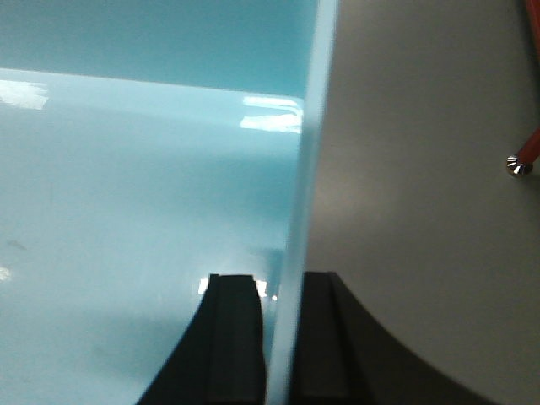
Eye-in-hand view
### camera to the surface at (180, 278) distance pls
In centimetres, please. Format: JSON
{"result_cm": 19.3}

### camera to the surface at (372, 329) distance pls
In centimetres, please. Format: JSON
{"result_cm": 8.6}

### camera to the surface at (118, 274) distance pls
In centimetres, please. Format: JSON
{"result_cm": 19.5}

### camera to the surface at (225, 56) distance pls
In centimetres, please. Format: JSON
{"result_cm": 18.2}

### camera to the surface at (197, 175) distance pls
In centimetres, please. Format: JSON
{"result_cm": 20.5}

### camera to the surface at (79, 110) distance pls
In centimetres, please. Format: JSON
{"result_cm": 21.5}

